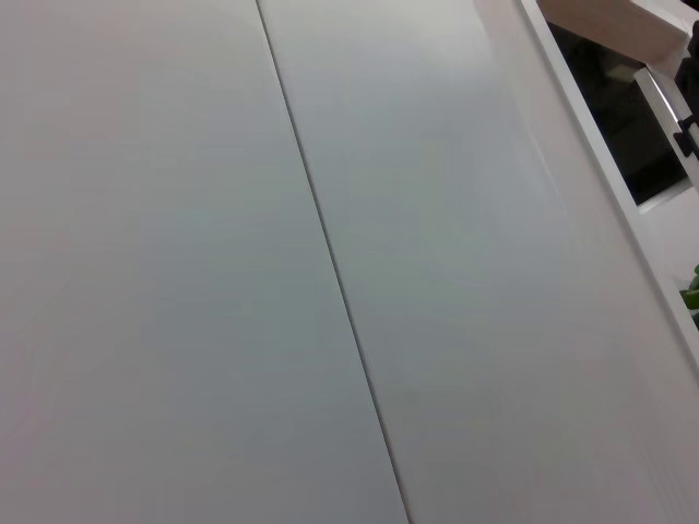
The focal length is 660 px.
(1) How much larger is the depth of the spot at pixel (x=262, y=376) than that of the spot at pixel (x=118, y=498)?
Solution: 0.092m
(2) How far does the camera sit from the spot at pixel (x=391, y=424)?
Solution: 0.509m
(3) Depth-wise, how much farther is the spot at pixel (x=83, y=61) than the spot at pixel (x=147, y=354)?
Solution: 0.078m
